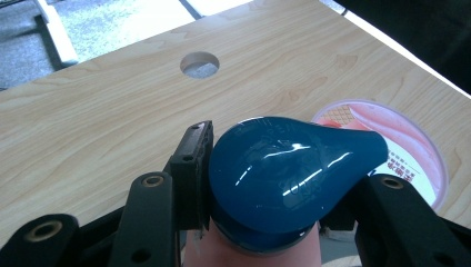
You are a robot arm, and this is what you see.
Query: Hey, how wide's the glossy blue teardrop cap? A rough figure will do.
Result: 5 cm.
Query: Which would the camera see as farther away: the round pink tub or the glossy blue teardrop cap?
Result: The round pink tub.
